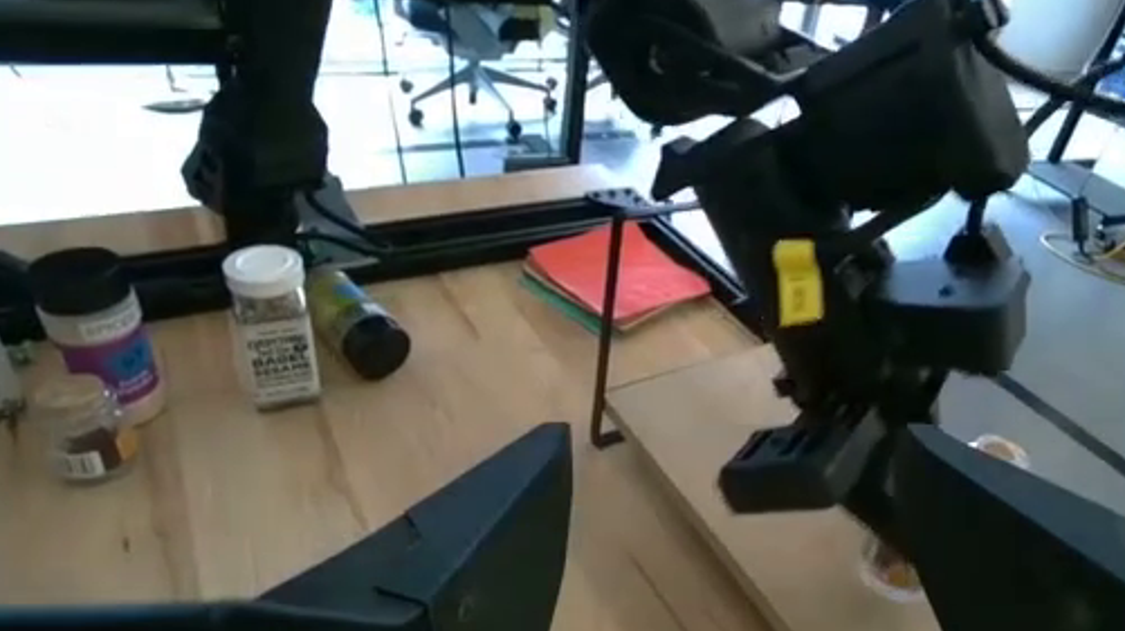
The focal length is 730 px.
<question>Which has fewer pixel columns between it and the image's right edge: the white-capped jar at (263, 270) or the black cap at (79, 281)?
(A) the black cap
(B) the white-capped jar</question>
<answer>B</answer>
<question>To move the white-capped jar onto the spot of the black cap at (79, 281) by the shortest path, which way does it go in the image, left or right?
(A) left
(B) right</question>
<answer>A</answer>
